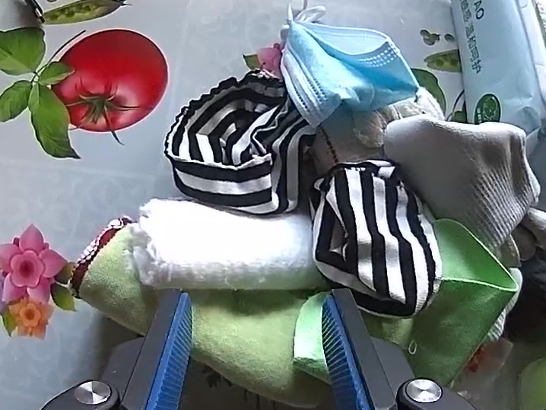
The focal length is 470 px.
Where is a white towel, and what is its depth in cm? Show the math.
Pixel: (225, 244)
Edges: (131, 245), (312, 245)
Size in pixels = 312 - 131 = 181 px
Actual size ≈ 7.3 cm
Depth = focal length · actual size / size in pixels = 470 · 7.3 / 181 = 19.0 cm
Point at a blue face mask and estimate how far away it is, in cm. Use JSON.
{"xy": [347, 69], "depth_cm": 20.2}
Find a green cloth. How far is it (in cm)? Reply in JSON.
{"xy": [255, 343], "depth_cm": 17.3}
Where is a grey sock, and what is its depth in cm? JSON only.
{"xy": [468, 160], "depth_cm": 17.1}
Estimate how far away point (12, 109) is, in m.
0.245
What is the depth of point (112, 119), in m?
0.249
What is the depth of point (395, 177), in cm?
18.5
